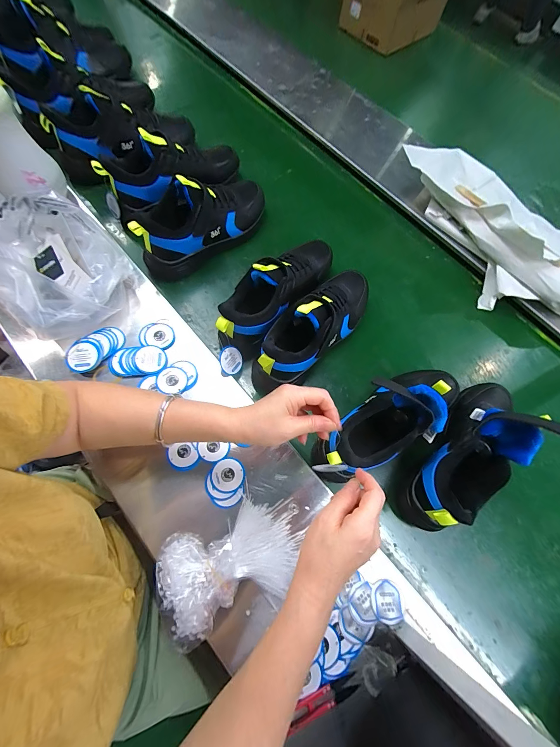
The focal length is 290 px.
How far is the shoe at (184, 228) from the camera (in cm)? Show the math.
Edges: (143, 259), (261, 188)
Actual span across the line of sight ≈ 26.7 cm
Apparent span = √((261 - 143)² + (259 - 188)²) = 138 px
Distance from the camera = focal length × actual span / apparent span = 290 × 26.7 / 138 = 56.1 cm
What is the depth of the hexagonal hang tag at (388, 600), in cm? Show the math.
Edges: (383, 579), (391, 627)
Actual span across the line of sight ≈ 6.6 cm
Apparent span = √((391 - 383)² + (627 - 579)²) = 49 px
Distance from the camera = focal length × actual span / apparent span = 290 × 6.6 / 49 = 39.1 cm
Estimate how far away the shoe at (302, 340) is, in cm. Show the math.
Edges: (253, 386), (365, 277)
Actual span across the line of sight ≈ 27.5 cm
Apparent span = √((365 - 253)² + (386 - 277)²) = 156 px
Distance from the camera = focal length × actual span / apparent span = 290 × 27.5 / 156 = 51.1 cm
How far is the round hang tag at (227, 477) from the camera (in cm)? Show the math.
Edges: (209, 475), (244, 475)
Actual span across the line of sight ≈ 5.2 cm
Apparent span = 244 - 209 = 35 px
Distance from the camera = focal length × actual span / apparent span = 290 × 5.2 / 35 = 43.1 cm
